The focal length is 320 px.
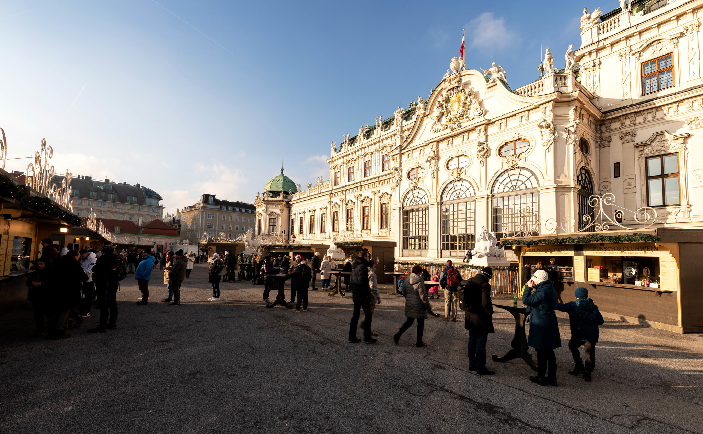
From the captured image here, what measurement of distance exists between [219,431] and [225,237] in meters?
78.8

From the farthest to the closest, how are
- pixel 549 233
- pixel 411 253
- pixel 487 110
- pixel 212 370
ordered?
1. pixel 411 253
2. pixel 487 110
3. pixel 549 233
4. pixel 212 370

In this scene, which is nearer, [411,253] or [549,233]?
[549,233]

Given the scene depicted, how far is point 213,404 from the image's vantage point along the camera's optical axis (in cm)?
402

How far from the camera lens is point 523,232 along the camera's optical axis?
644 inches

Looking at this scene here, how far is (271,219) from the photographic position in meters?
46.4

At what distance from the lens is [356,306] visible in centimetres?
701

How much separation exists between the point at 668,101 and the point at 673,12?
4.64 meters

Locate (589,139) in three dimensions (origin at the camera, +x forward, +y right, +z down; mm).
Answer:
(17312, 12777, -4161)

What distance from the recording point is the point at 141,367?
514cm

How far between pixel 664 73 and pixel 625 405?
19849 mm

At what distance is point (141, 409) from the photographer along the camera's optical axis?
151 inches

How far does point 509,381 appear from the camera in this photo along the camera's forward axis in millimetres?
5051

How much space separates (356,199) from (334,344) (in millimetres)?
28531

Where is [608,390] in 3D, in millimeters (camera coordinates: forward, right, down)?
(4812, 3844, 2603)

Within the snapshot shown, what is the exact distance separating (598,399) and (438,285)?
8.10 metres

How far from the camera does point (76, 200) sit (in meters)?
77.2

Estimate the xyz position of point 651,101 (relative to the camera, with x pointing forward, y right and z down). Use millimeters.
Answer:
(16125, 15028, -5800)

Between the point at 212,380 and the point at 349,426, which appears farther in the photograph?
the point at 212,380

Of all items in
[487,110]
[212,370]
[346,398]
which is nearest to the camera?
[346,398]

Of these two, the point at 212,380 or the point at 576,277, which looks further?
the point at 576,277

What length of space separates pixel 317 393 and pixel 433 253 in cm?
1784

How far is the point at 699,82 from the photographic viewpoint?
49.2 ft
